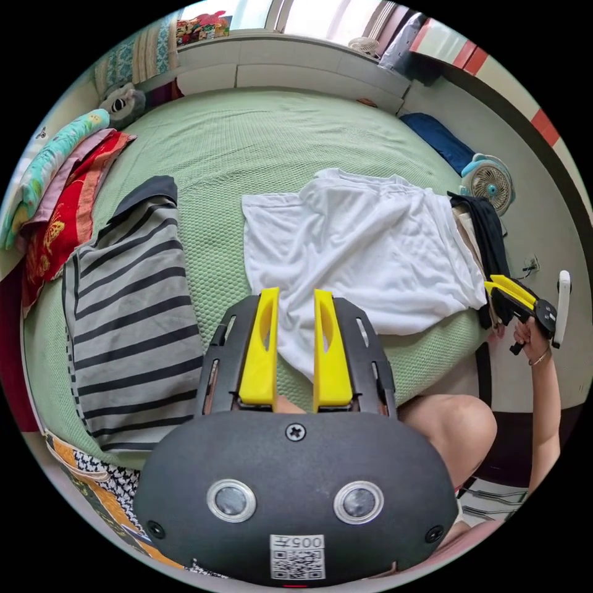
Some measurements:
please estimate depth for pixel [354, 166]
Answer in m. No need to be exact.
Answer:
Looks like 0.40 m.
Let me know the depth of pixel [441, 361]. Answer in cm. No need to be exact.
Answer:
Approximately 31 cm.
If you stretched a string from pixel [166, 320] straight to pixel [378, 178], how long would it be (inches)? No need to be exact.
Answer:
Somewhere around 23 in.
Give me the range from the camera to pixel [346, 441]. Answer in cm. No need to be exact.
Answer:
Somewhere near 4 cm.
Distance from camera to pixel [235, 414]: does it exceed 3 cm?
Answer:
yes
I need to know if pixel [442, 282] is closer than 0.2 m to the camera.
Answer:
no
